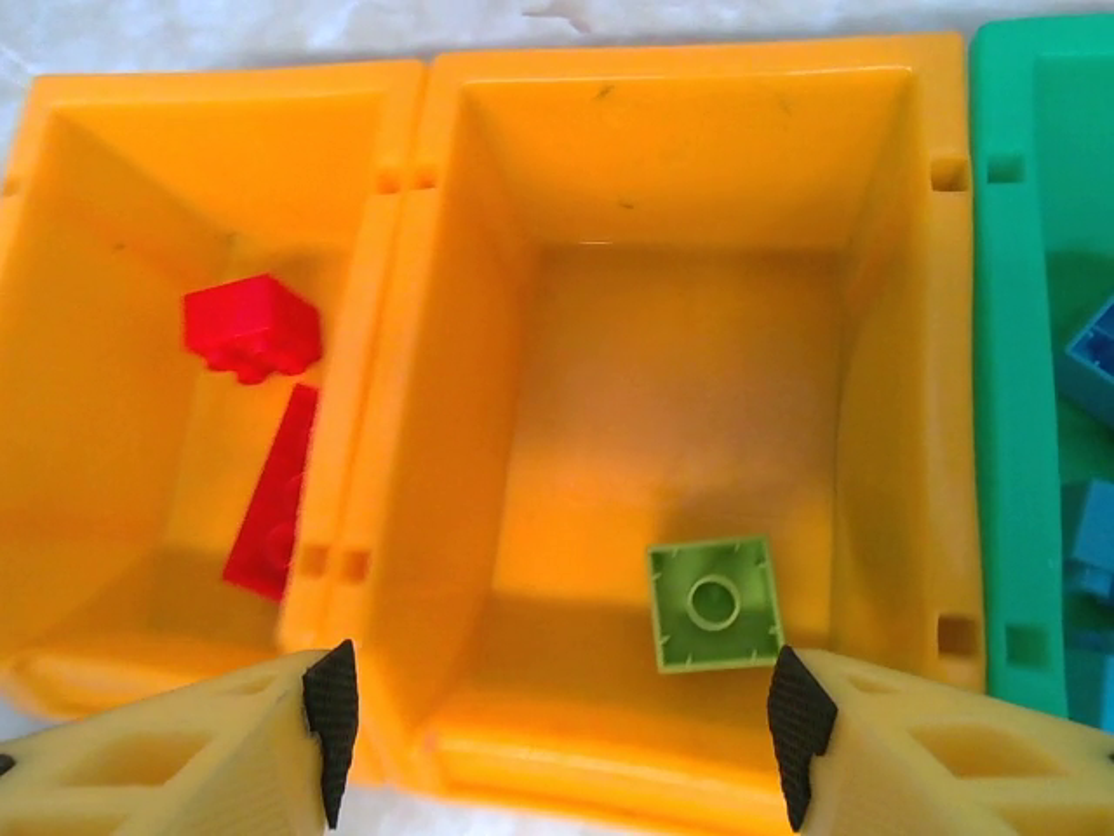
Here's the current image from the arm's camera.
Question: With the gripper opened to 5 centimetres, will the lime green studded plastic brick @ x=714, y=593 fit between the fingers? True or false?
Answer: True.

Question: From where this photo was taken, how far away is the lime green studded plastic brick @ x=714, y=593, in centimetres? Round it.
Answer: Roughly 18 centimetres.

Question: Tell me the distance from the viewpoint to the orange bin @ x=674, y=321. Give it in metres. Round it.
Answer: That's 0.22 metres.

